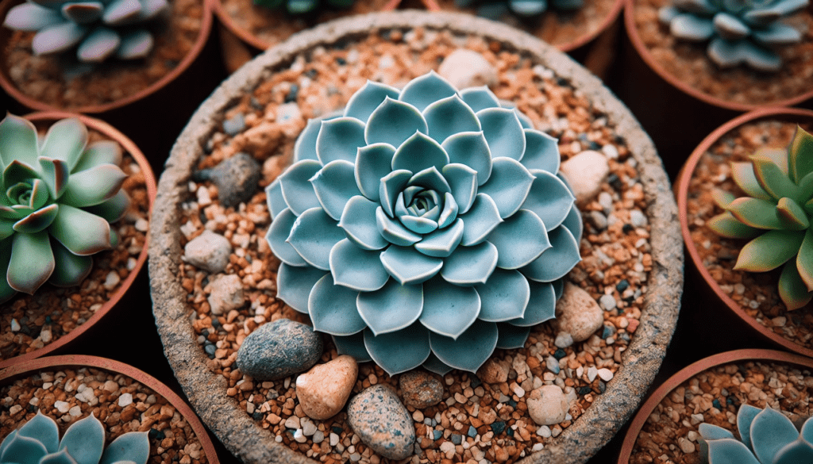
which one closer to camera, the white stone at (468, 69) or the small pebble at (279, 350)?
Looks like the small pebble.
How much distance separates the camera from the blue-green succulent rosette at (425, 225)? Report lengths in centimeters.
About 22 centimeters.
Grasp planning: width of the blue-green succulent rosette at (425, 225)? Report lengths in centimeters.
Approximately 11 centimeters.
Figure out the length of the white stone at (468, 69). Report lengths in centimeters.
It's 3 centimeters long.
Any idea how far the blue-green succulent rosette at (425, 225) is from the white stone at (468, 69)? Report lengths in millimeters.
102 millimeters
